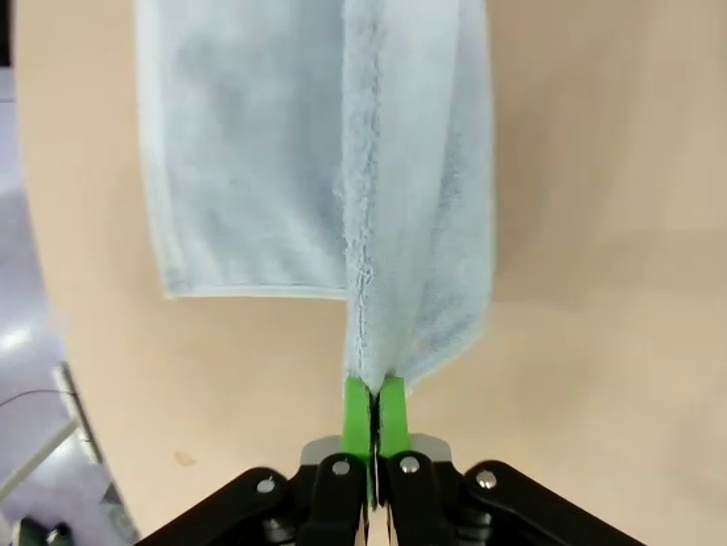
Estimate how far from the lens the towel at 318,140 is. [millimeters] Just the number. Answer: 245
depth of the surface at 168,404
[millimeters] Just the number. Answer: 336
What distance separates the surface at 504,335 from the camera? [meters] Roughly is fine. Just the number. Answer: 0.26
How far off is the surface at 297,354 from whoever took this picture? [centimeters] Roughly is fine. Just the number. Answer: 29
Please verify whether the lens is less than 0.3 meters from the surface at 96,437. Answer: No.
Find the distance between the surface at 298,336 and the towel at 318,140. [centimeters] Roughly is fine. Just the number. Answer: 12
